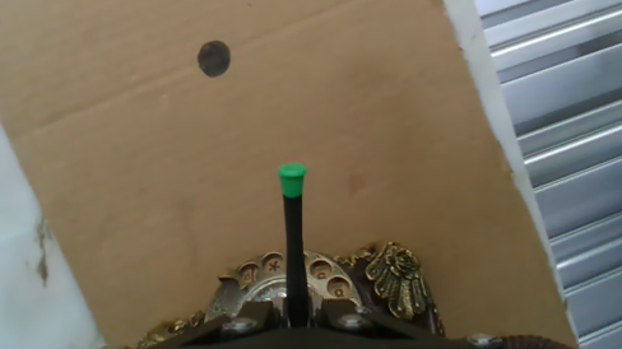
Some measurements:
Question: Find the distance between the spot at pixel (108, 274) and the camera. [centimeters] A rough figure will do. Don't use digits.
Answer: thirty-seven centimetres

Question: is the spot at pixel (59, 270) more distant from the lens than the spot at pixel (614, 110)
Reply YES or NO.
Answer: NO

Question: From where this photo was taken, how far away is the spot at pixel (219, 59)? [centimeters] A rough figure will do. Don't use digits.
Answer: thirty-six centimetres

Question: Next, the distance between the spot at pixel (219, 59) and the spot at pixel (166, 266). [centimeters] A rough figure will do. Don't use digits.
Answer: fourteen centimetres

